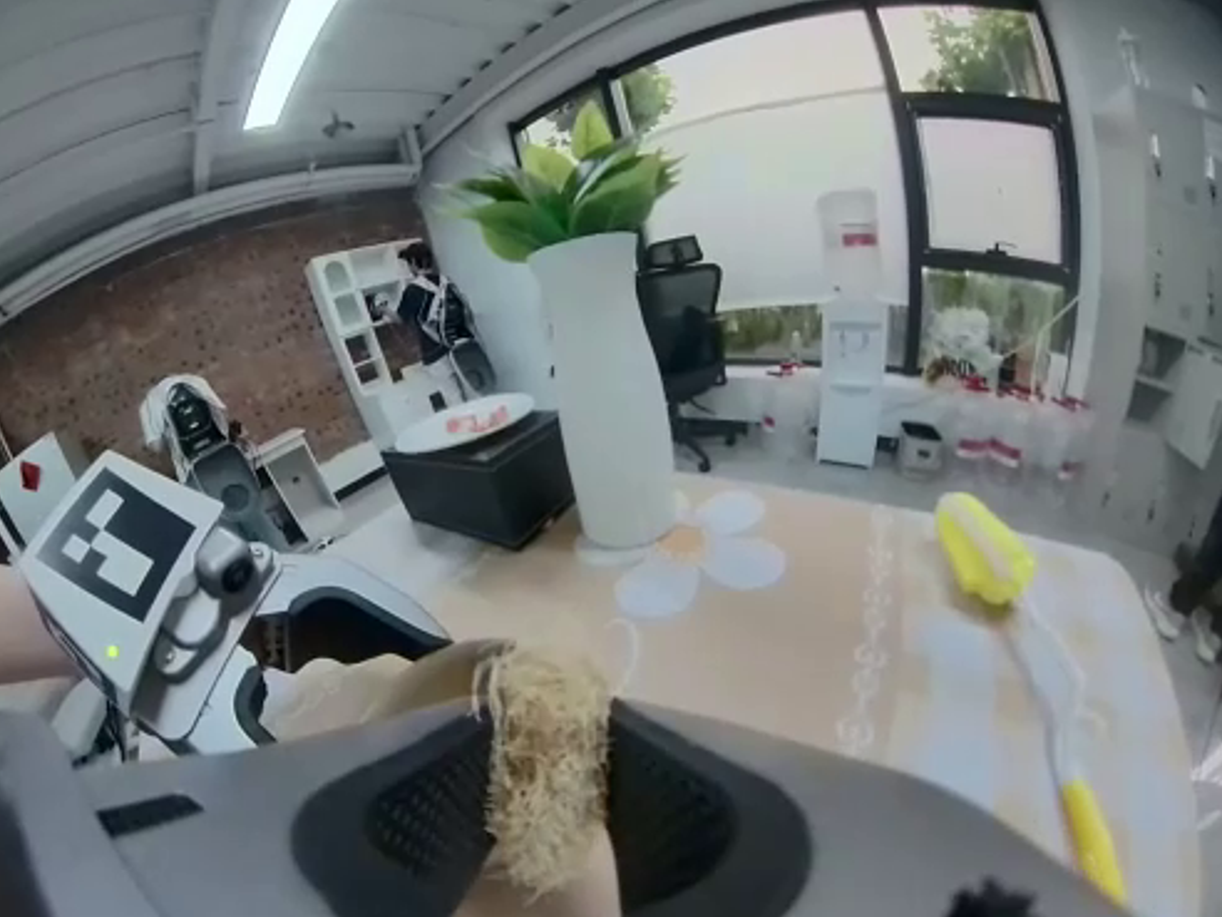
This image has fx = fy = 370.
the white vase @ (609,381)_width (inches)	3.1
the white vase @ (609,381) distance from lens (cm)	25.7
